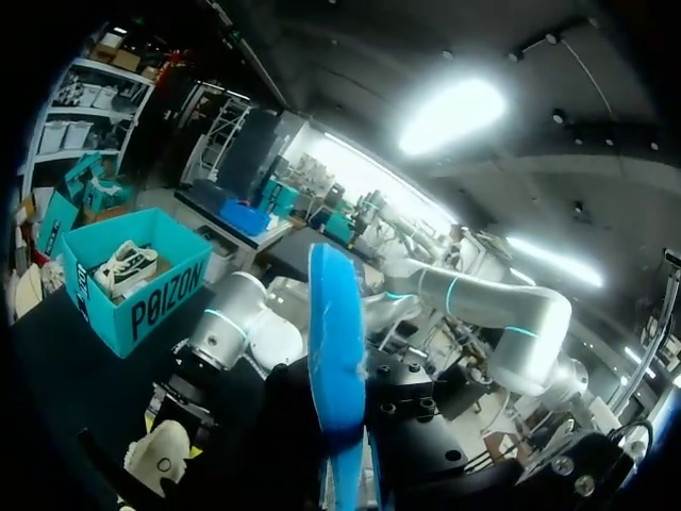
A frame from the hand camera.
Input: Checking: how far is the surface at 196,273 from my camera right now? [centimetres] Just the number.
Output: 56.9
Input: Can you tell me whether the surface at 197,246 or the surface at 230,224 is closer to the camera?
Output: surface at 197,246
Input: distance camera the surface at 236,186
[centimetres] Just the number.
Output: 149.8
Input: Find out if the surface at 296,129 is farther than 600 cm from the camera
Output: Nope
